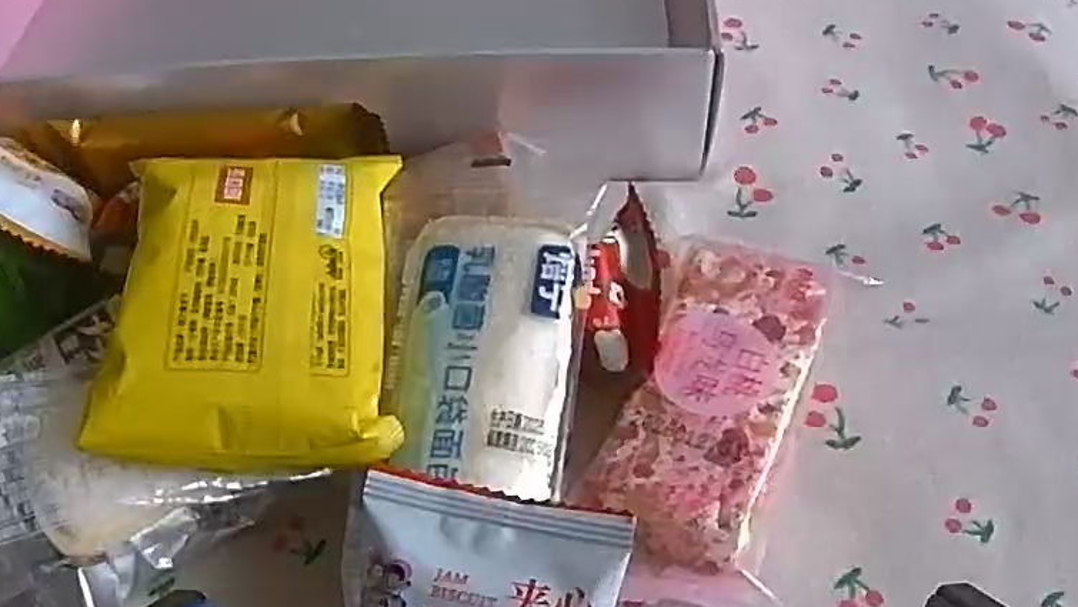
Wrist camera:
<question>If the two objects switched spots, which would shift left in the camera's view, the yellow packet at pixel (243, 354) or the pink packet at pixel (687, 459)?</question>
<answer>The pink packet.</answer>
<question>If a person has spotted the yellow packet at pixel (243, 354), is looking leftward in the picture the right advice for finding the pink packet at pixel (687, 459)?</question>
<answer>No.</answer>
